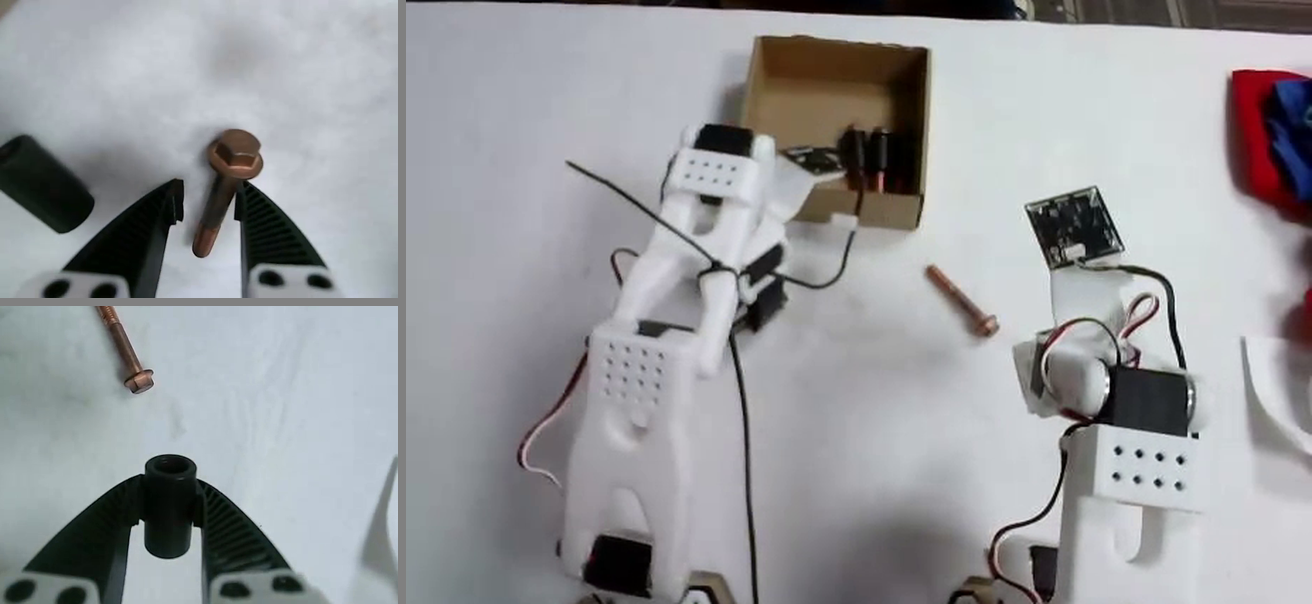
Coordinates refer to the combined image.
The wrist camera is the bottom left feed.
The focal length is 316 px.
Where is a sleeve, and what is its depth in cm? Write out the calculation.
Position in the image: (171, 519)
Endpoints: (172, 454), (172, 558)
Apparent size = 558 - 454 = 104 px
Actual size: about 4.3 cm
Depth = focal length * actual size / apparent size = 316 * 4.3 / 104 = 13.1 cm
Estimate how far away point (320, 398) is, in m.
0.231
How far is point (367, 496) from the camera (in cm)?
23.7
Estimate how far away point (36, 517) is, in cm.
20.0
